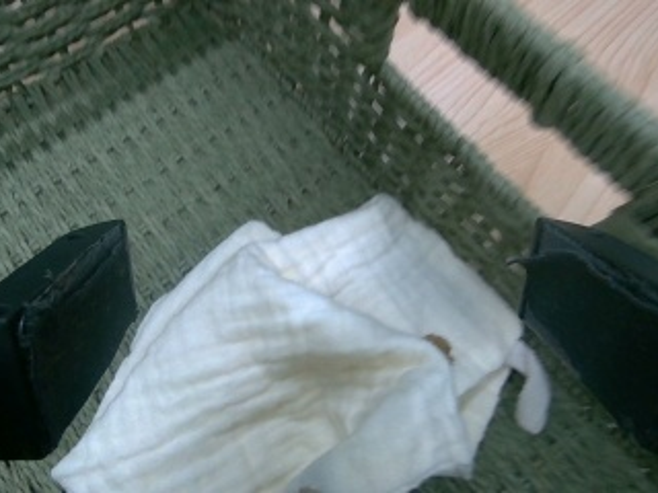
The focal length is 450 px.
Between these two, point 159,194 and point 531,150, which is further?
point 531,150

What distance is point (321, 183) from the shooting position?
0.687ft

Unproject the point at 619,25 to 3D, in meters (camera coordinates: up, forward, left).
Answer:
(0.123, 0.260, -0.161)

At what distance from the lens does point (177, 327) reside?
0.520 feet

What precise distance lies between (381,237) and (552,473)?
107mm

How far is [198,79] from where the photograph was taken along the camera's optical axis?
230mm

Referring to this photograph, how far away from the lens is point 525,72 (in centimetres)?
10.3

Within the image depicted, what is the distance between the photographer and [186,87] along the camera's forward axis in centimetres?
22.8

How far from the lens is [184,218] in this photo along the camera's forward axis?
0.201 meters

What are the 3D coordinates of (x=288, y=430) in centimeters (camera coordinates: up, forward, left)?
(-6.5, 15.7, 1.4)

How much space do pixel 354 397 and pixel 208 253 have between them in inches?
3.48

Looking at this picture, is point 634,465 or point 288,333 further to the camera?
point 634,465

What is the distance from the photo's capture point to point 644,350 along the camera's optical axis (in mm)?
69

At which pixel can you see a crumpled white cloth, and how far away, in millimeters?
(313, 360), 152 millimeters

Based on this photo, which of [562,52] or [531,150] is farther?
[531,150]

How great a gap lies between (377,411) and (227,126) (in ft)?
0.493

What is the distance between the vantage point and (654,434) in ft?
0.222

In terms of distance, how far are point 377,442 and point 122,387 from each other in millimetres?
94
